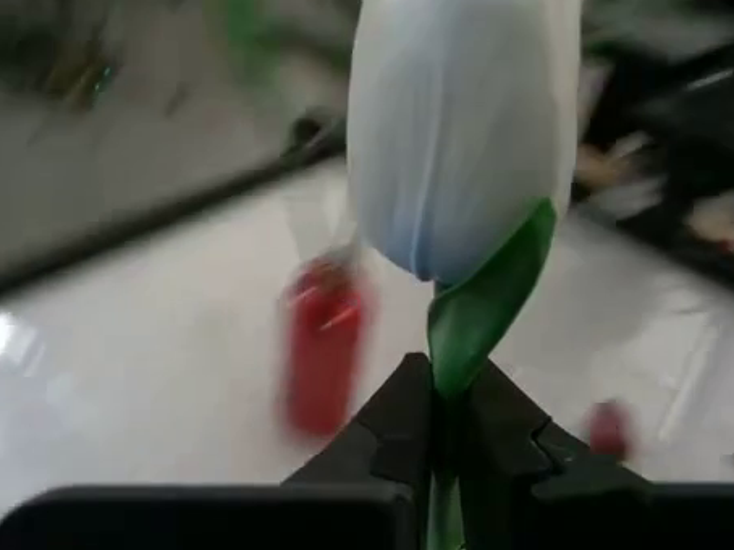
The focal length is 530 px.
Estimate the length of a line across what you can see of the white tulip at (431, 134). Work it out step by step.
Actual span ≈ 4.1 cm
Opposite edges: (348, 132), (575, 138)
Apparent span = √((575 - 348)² + (138 - 132)²) = 227 px
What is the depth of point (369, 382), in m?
0.42
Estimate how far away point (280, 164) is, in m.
0.63
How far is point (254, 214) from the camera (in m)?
0.56
